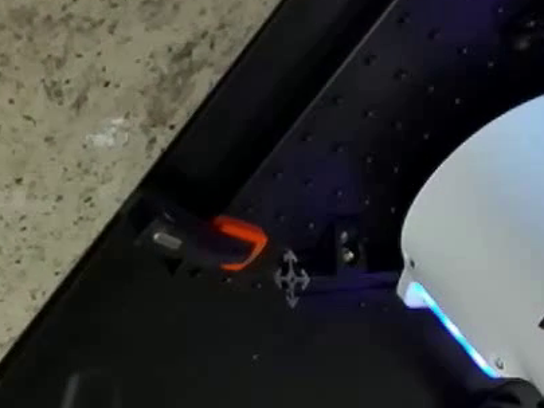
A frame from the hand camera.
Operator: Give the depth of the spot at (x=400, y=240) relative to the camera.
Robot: 584 millimetres, roughly.
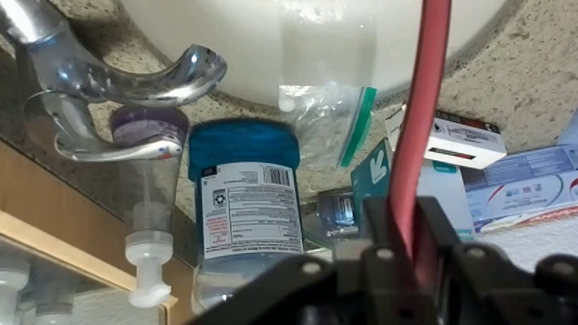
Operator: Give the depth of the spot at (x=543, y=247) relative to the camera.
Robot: 747 millimetres, roughly.
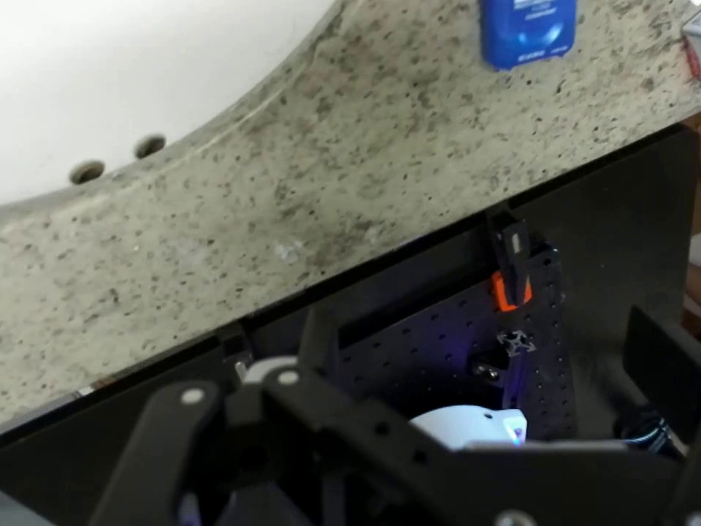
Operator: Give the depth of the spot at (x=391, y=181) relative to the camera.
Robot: 272 millimetres, roughly.
